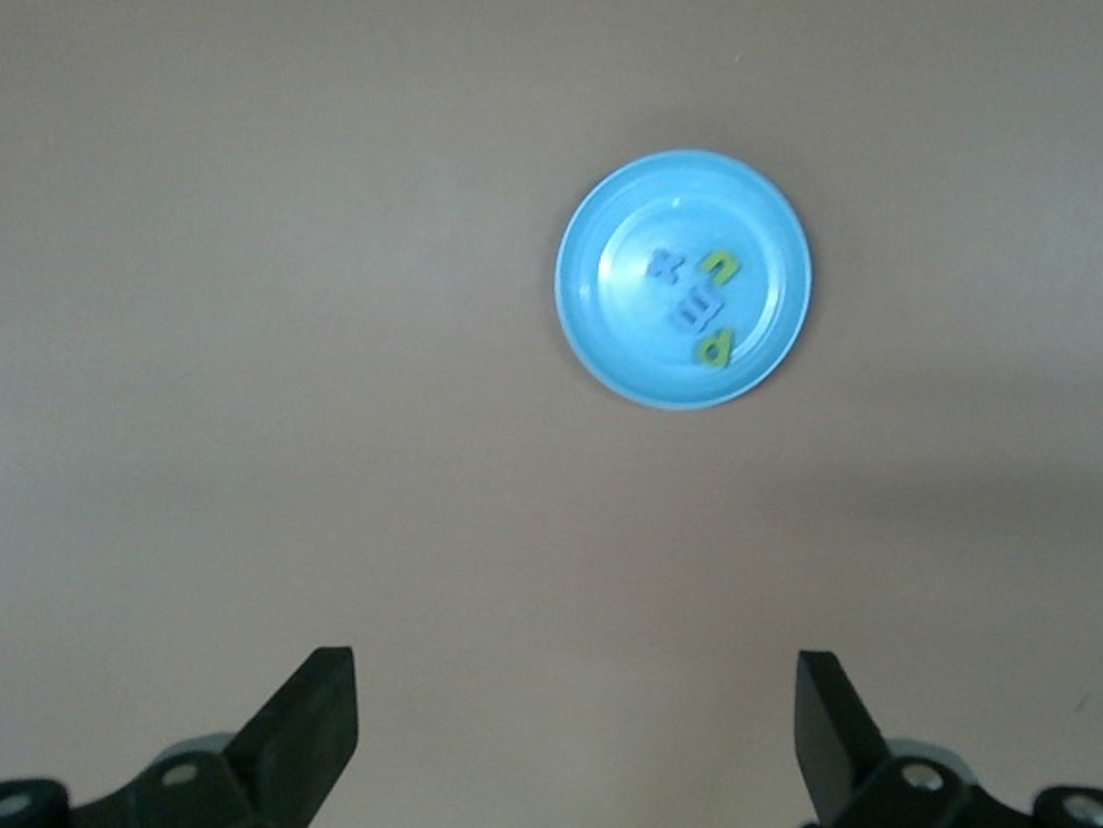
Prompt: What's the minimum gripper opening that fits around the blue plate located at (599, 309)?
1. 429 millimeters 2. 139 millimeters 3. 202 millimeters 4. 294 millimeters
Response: 3. 202 millimeters

